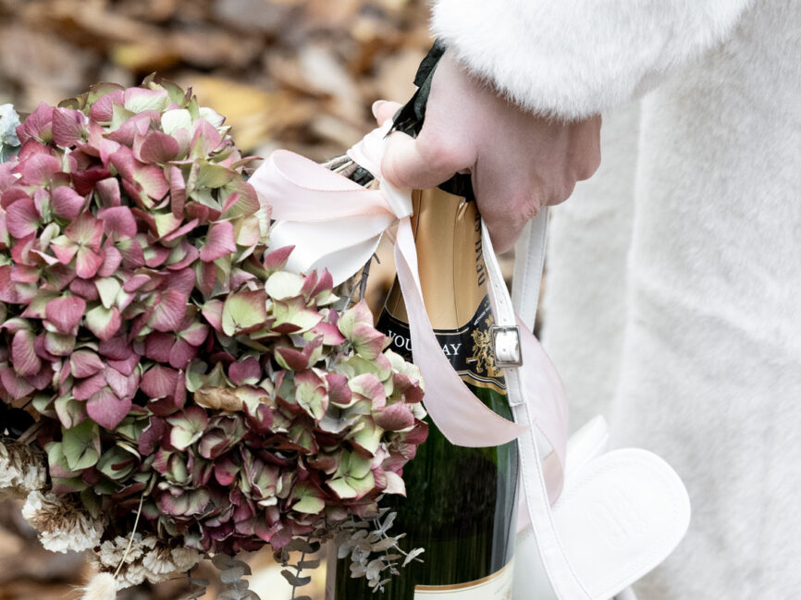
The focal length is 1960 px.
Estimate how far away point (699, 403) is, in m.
0.898
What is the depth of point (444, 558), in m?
0.866
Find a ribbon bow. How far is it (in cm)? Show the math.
Position in the image: (350, 244)
Edge pixels: (284, 150), (495, 443)
Span in the image = sqrt((495 - 284)^2 + (443 - 150)^2) = 361 px
Actual span: about 14.3 cm
Distance = focal length * actual span / span in the image = 1960 * 14.3 / 361 = 77.6 cm
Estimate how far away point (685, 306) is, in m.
0.889
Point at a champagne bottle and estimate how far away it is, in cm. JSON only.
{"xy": [442, 512], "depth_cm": 86.8}
